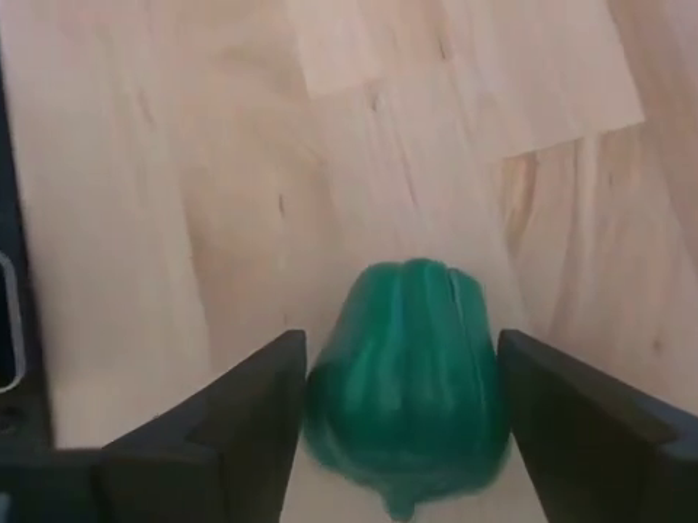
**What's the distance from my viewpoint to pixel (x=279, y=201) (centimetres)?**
14.3 centimetres

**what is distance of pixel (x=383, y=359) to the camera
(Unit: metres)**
0.099 metres

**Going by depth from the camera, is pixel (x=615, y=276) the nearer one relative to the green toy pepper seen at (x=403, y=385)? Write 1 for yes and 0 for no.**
0

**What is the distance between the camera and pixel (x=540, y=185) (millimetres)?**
130 millimetres

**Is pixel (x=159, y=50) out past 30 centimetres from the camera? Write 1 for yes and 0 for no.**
0

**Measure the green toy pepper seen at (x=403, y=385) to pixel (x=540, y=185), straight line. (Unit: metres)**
0.071 metres

